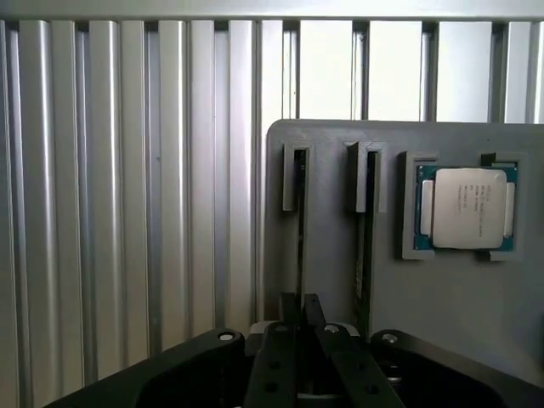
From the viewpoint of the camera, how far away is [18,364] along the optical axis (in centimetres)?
20.0

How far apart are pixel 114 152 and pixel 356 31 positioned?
157 mm

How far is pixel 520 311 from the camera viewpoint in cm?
18.6

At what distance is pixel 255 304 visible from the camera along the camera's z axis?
197 millimetres

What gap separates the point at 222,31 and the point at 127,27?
55mm

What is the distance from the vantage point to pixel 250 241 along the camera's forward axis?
0.196m

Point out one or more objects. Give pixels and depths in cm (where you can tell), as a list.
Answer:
- ram (301,223)
- grey parts holder (442,297): 18.6 cm
- silver processor (469,207): 17.0 cm

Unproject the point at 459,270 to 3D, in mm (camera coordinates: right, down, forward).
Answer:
(105, 35, 185)

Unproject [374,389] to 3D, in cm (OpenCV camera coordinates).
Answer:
(2.3, 4.1, 7.5)

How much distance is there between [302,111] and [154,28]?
100 millimetres

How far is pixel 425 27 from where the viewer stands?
0.622 ft

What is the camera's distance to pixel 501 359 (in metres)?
0.188

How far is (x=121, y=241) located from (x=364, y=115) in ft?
0.529

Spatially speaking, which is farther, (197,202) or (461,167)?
(197,202)

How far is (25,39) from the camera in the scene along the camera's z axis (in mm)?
193

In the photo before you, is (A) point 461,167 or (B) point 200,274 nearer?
(A) point 461,167

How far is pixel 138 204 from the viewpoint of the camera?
0.197 m
